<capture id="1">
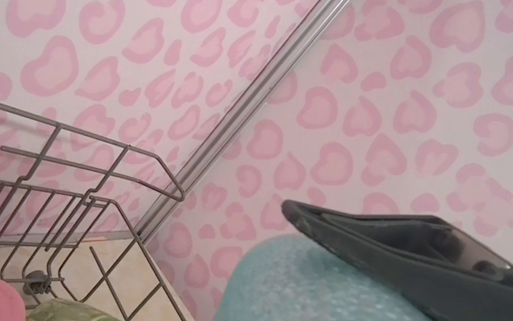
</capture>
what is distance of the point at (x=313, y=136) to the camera The camera is 0.783 m from the point at (x=313, y=136).
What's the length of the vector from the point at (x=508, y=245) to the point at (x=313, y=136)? About 0.323 m, straight-line.
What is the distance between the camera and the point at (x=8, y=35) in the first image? Maybe 0.381 m.
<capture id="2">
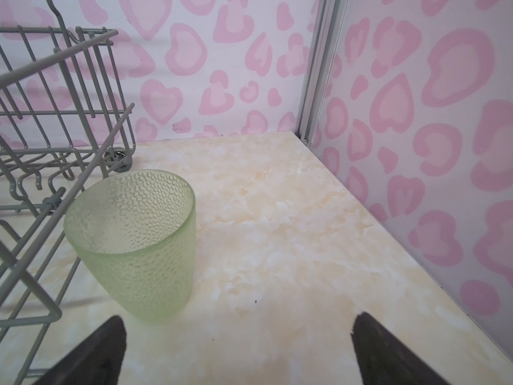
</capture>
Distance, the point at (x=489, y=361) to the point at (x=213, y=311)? Somewhere around 0.218 m.
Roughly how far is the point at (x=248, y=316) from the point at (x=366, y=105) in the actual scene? About 0.351 m, straight-line.
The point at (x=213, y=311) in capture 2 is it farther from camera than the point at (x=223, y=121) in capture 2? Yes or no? no
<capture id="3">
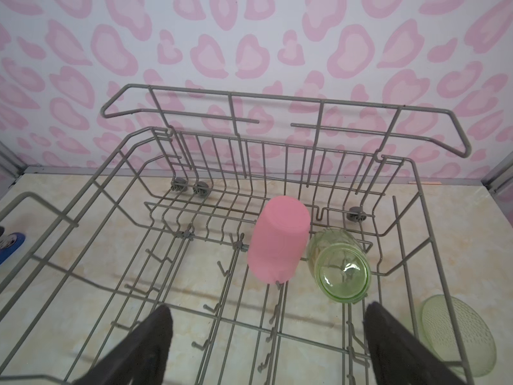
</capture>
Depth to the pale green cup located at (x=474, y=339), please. I'd estimate 0.245 m.
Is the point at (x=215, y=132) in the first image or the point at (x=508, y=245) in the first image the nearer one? Going with the point at (x=508, y=245) in the first image.
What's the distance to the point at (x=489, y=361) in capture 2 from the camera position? Approximately 0.189 m.
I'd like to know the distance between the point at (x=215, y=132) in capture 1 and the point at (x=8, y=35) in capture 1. I'd say 0.460 m.
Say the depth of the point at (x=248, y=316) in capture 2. Approximately 0.192 m.
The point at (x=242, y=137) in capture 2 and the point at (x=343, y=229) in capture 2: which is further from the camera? The more distant is the point at (x=242, y=137) in capture 2.
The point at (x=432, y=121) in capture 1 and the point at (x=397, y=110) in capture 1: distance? I get 0.054 m.
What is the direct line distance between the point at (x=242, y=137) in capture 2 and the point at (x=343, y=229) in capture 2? Around 0.256 m, point to point.
